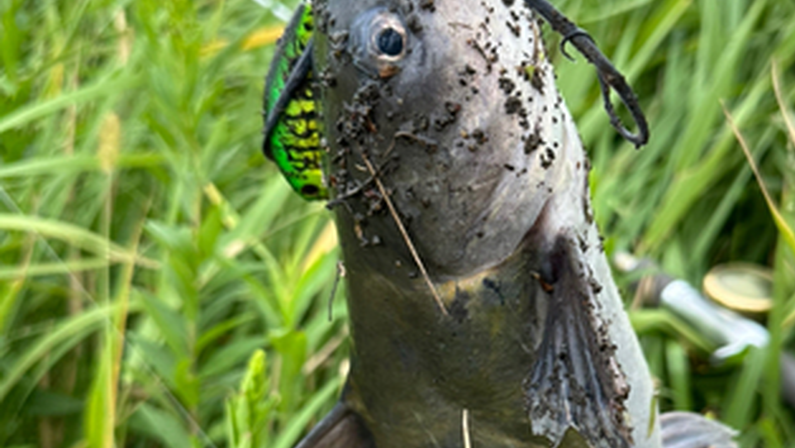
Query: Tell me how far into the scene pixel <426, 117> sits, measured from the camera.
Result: Pixel <426, 117> appears at a camera distance of 40.8 cm.
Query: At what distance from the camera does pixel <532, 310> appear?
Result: Measured from the camera, pixel <532, 310> is 43.9 cm away.
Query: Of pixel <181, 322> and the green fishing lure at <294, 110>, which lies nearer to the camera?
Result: Of pixel <181, 322> and the green fishing lure at <294, 110>, the lower depth value goes to the green fishing lure at <294, 110>.
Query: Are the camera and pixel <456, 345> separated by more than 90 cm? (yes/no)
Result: No.
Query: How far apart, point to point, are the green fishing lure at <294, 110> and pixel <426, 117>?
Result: A string stretched from the green fishing lure at <294, 110> to pixel <426, 117> would measure 4.6 cm.
